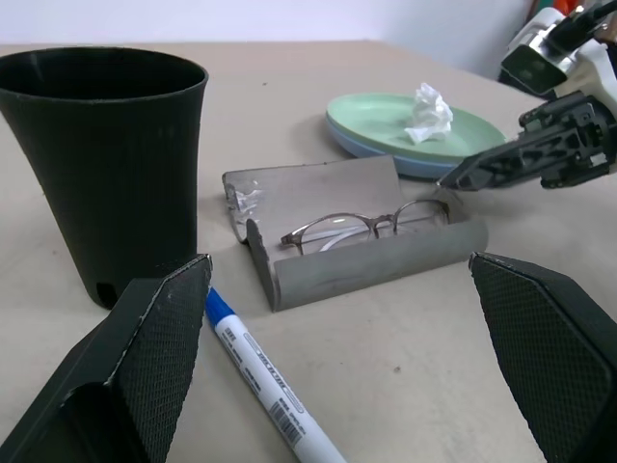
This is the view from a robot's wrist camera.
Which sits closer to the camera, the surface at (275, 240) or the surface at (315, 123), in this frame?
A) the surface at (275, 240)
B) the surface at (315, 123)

A)

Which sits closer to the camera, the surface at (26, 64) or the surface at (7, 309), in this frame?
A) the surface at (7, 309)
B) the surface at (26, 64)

B)

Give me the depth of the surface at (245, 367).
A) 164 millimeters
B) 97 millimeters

A)

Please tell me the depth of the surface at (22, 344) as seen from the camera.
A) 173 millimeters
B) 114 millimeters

A)

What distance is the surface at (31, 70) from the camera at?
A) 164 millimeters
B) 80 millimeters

A)

